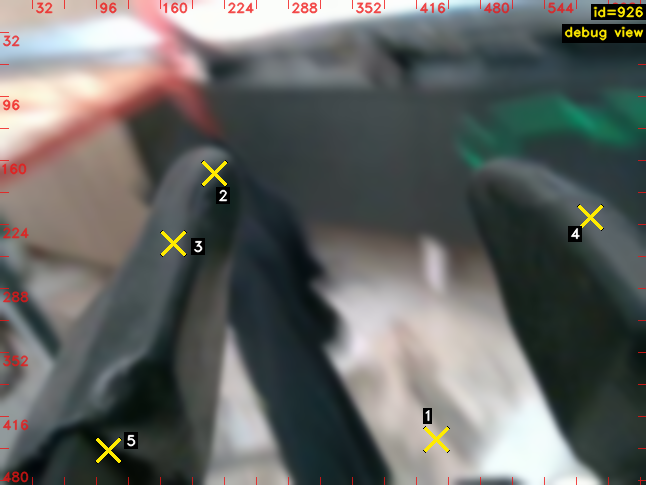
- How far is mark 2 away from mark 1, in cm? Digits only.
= 88.7
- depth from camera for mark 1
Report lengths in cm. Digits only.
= 86.5
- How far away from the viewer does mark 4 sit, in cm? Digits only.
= 7.0
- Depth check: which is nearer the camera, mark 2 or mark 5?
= mark 5
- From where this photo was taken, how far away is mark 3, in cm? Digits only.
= 6.6
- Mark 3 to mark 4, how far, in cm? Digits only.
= 5.9
